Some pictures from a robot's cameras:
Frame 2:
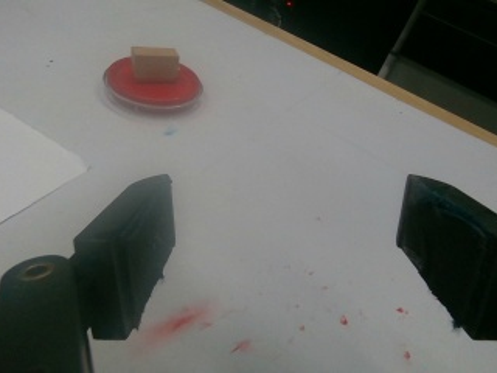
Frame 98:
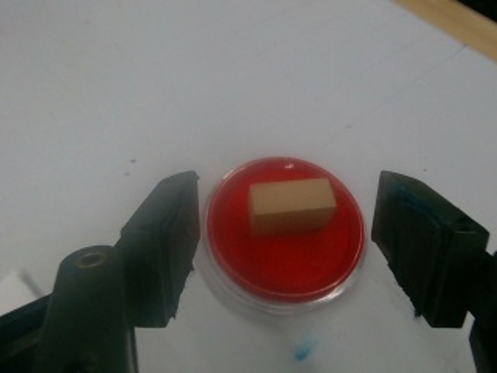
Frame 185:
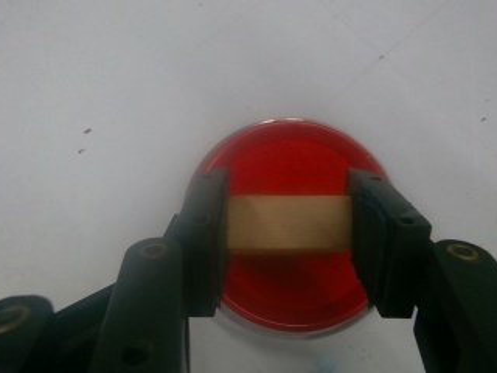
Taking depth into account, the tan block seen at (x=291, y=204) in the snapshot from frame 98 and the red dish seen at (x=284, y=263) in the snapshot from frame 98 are 2.9 cm apart.
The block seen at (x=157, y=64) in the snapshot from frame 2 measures 3.6 cm across.
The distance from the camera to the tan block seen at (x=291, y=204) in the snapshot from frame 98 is 14.0 cm.
